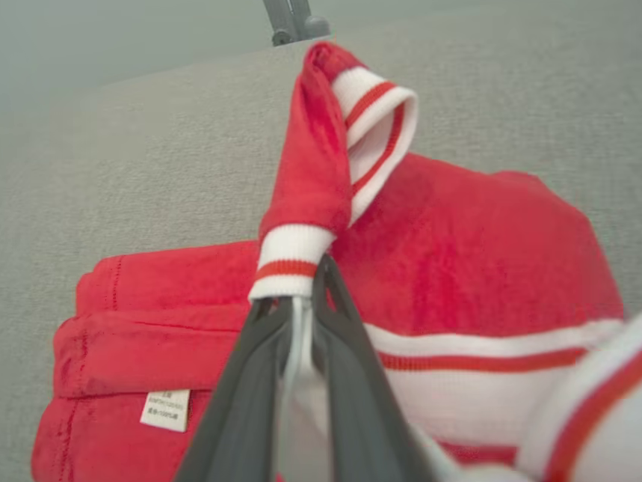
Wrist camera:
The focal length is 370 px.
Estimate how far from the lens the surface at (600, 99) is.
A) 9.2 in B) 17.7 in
A
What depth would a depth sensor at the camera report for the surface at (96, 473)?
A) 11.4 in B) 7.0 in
B
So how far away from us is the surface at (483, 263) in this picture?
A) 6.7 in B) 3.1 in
A
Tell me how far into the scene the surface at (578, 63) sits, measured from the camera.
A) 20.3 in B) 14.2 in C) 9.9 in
C
